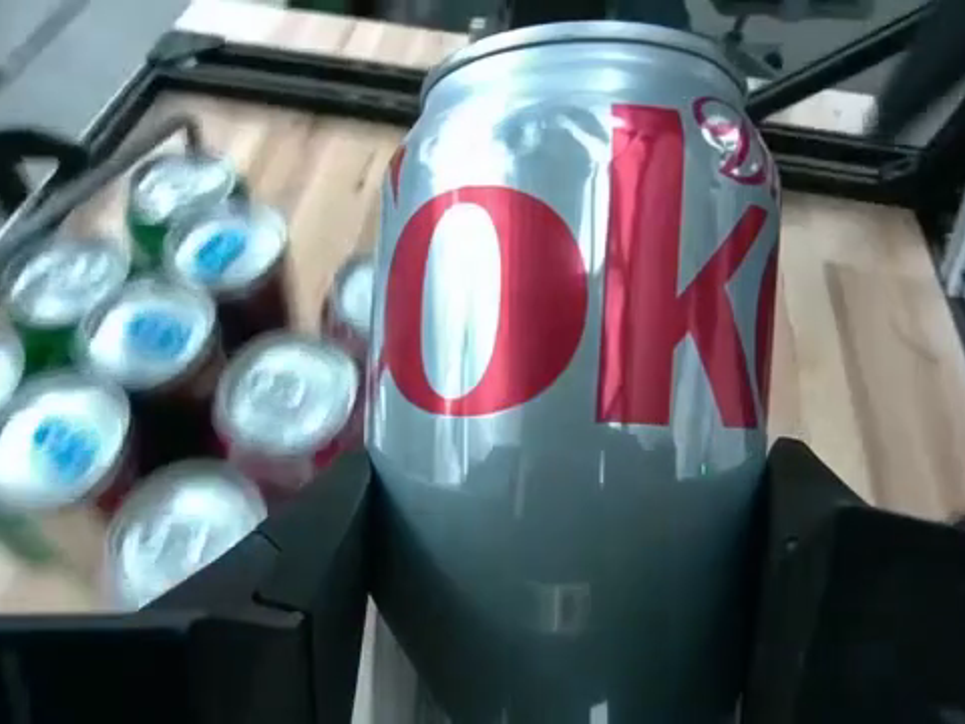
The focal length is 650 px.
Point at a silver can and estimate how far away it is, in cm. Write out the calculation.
Position in the image: (284, 415)
Edge pixels: (228, 453), (349, 357)
Span in the image = √((349 - 228)² + (453 - 357)²) = 154 px
Actual span ≈ 6.1 cm
Depth = focal length × actual span / span in the image = 650 × 6.1 / 154 = 25.7 cm
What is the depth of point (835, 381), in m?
0.475
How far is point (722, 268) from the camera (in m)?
0.083
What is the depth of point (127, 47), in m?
2.322
